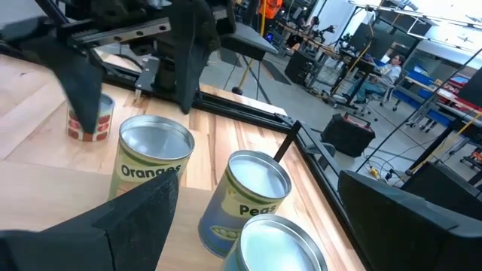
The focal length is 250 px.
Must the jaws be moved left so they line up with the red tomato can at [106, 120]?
yes
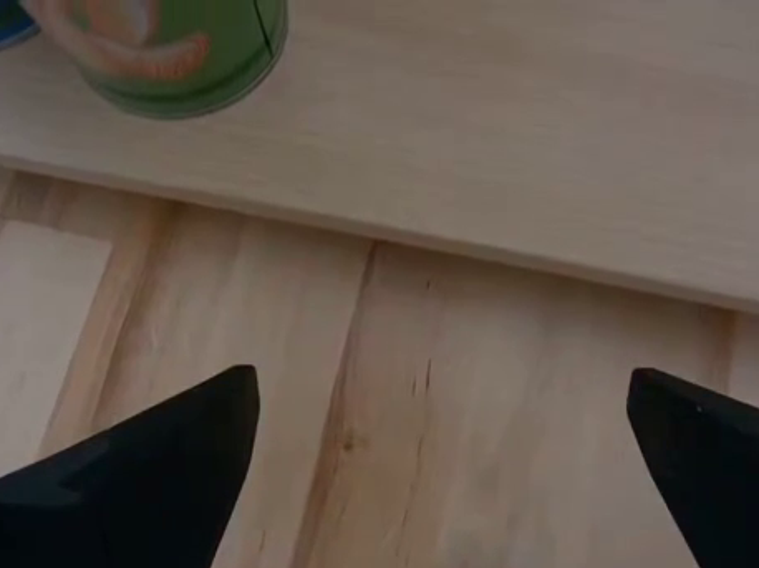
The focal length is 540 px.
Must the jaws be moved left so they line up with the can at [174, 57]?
yes
